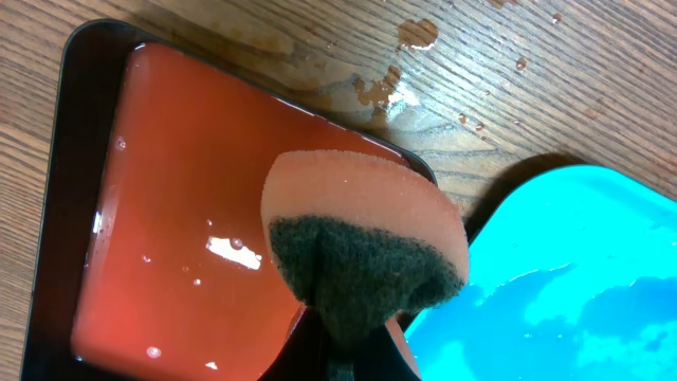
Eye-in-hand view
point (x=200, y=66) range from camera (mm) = 188
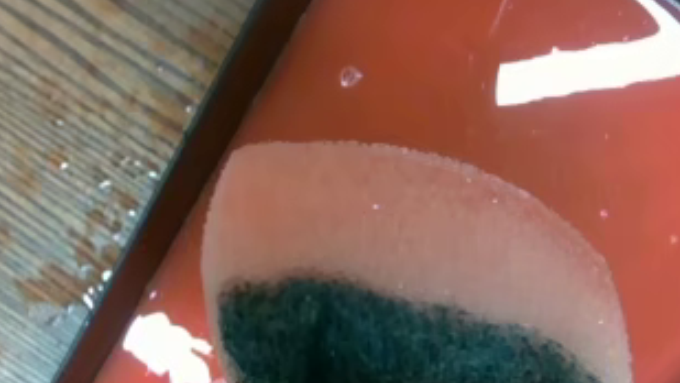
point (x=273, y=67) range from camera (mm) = 214
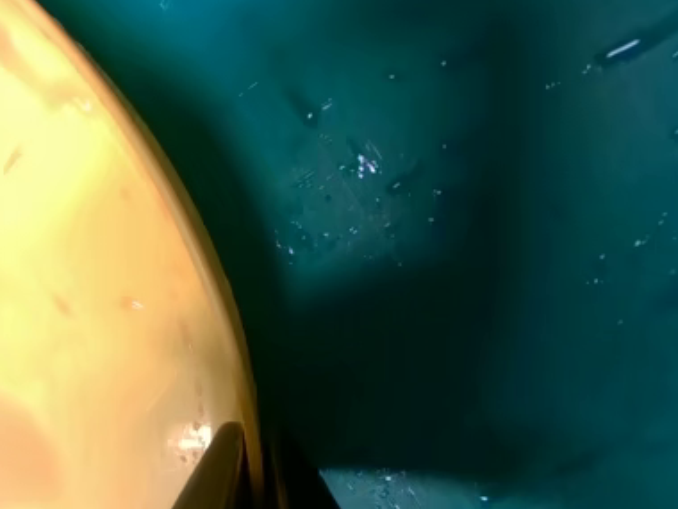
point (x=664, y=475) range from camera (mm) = 91
